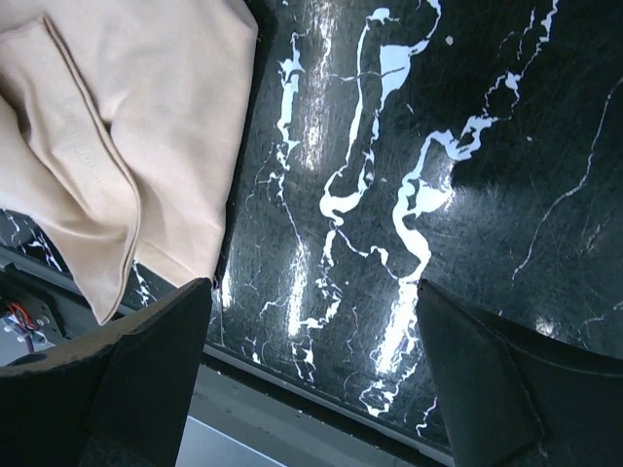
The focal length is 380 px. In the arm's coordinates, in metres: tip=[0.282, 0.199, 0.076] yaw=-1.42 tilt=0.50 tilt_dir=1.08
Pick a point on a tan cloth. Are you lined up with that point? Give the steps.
Tan cloth: pixel (124, 92)
Spot straight below the gripper: (363, 210)
Offset right in the picture ≈ -0.120 m
Offset up in the picture ≈ 0.056 m
Picture right, in the arm's axes = (cos(yaw), sin(yaw)) = (cos(-1.42), sin(-1.42)) = (0.150, -0.989)
Picture up, in the arm's axes = (-sin(yaw), cos(yaw)) = (0.989, 0.150)
Move = offset right * picture right + offset up * picture up = -0.120 * (0.150, -0.989) + 0.056 * (0.989, 0.150) = (0.037, 0.127) m
New position = tip + move = (0.282, 0.199) + (0.037, 0.127) = (0.319, 0.326) m
Distance to move = sqrt(0.037^2 + 0.127^2) = 0.132 m
Lined up (within 0.02 m)? 0.132 >= 0.02, so no
